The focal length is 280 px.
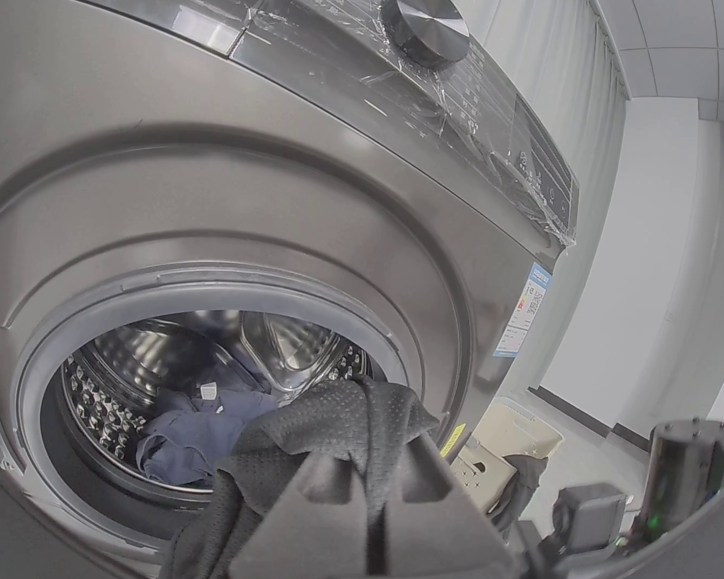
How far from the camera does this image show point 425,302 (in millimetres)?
215

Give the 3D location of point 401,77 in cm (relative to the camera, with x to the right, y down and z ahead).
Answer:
(2.1, -11.3, 12.3)

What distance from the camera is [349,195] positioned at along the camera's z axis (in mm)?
153

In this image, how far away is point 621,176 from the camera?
1609mm

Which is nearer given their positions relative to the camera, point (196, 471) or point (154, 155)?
point (154, 155)

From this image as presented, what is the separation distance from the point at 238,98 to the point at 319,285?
0.11 m

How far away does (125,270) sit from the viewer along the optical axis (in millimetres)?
113

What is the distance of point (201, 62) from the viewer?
8.7 centimetres

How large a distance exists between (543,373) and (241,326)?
7.931 feet

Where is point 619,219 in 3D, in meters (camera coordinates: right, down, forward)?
(2.007, -0.475, 1.636)

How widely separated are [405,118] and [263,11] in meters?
0.09

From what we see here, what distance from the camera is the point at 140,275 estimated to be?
0.12m

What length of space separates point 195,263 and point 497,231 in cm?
21.8

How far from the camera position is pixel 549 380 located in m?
1.99

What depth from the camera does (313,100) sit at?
11.5cm

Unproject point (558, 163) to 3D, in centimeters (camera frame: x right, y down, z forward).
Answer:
(21.1, -12.8, 23.9)

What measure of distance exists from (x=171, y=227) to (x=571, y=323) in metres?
2.53

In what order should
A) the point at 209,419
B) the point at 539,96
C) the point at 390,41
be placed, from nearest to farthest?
the point at 390,41
the point at 209,419
the point at 539,96

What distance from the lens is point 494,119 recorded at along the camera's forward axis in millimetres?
168

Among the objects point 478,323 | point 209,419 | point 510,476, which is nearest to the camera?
point 478,323

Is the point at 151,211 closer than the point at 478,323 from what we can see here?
Yes

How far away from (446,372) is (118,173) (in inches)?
11.30
